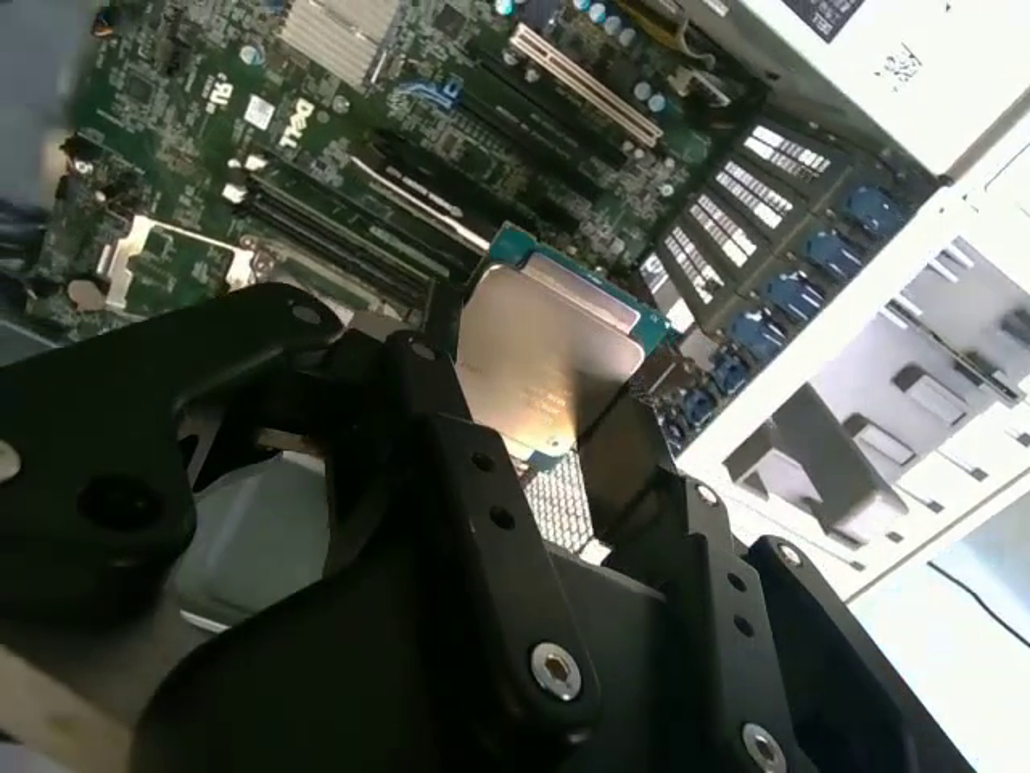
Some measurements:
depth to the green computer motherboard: 0.332 m
